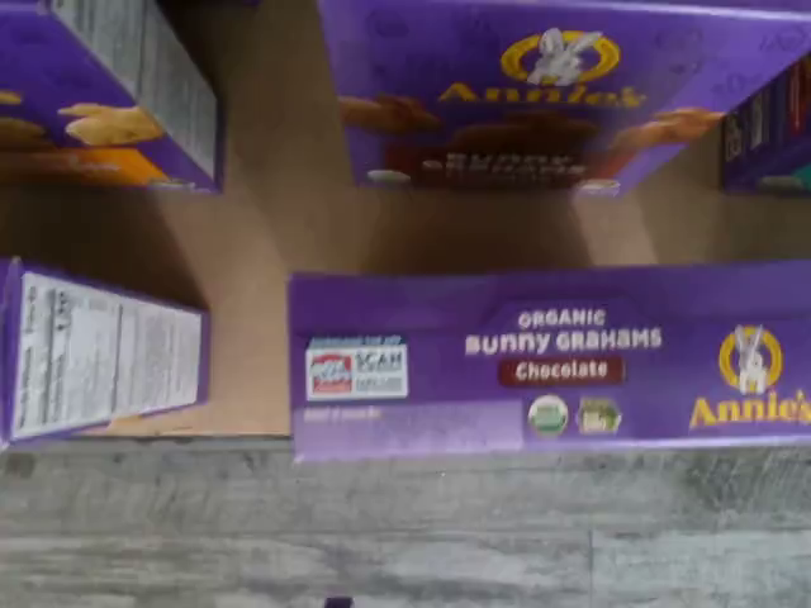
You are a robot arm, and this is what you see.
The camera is 46 cm above the floor.
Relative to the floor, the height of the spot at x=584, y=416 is 27 cm.
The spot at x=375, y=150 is 15 cm above the floor.
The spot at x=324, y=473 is 0 cm above the floor.
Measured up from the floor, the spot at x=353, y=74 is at 23 cm.
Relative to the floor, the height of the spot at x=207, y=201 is 7 cm.
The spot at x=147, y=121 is 18 cm above the floor.
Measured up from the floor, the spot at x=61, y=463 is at 0 cm.
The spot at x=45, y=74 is 23 cm above the floor.
